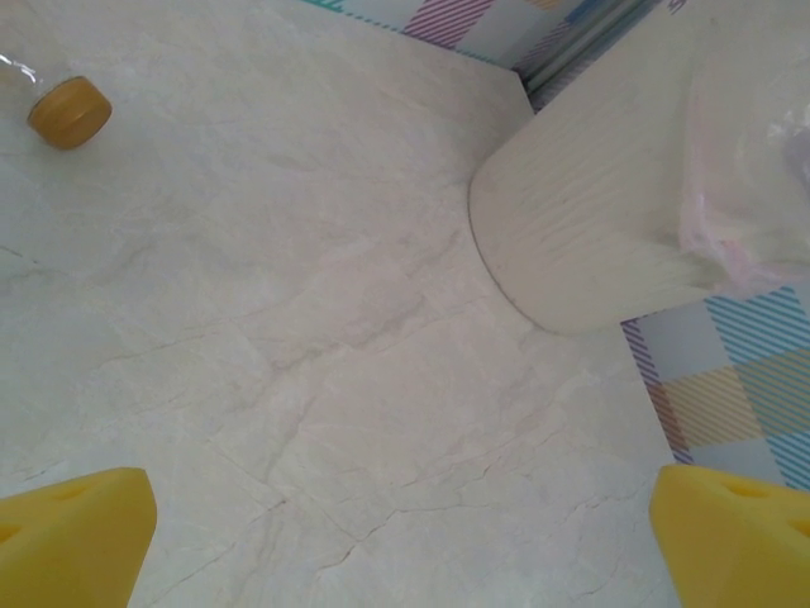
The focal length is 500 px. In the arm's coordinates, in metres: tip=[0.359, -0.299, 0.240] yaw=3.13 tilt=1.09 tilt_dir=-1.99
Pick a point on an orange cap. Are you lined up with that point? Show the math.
Orange cap: at (74, 110)
Where the gripper would land if it went straight down: (136, 544)
Gap right in the image ≈ -0.087 m
Gap up in the image ≈ 0.205 m
Image right, in the arm's axes = (cos(yaw), sin(yaw)) = (cos(3.13), sin(3.13)) = (-1.000, 0.012)
Image up, in the arm's axes = (-sin(yaw), cos(yaw)) = (-0.012, -1.000)
Move = gap right × image right + gap up × image up = -0.087 × (-1.000, 0.012) + 0.205 × (-0.012, -1.000) = (0.085, -0.206) m
Goal = tip + move = (0.359, -0.299) + (0.085, -0.206) = (0.444, -0.505) m
Length of the move = √(0.085² + (-0.206)²) = 0.223 m
Lined up (within 0.02 m)? 0.223 ≥ 0.02, so no
